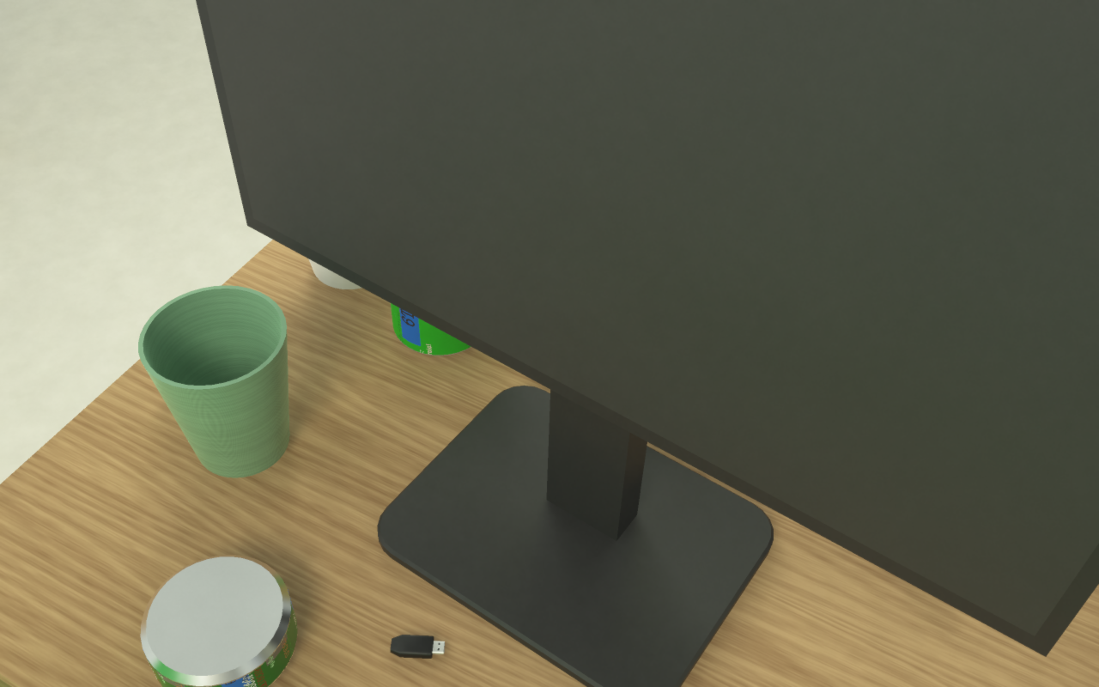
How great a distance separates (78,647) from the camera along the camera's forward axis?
2.143 ft

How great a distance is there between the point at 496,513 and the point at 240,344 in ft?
0.687

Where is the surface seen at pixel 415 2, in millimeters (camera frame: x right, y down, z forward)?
(-61, -156, 502)

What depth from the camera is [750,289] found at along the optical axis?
1.596 feet

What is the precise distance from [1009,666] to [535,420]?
1.109 feet

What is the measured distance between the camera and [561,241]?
0.542 m

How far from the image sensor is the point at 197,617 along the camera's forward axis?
2.066 ft

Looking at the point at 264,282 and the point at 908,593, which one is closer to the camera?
the point at 908,593

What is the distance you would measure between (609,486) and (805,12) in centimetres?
35.1

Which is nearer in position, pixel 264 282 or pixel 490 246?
pixel 490 246

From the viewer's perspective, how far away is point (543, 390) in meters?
0.789

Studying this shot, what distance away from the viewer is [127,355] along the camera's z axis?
199.5cm

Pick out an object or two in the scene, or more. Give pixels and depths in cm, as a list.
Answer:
- can (220, 625): 62.6 cm
- monitor (709, 289): 50.2 cm

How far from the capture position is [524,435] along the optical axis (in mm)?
760

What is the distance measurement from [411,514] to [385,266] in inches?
6.67

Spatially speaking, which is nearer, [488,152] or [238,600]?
[488,152]

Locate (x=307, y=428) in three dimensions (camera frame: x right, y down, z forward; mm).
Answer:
(-171, 60, 772)

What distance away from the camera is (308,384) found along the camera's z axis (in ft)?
2.629
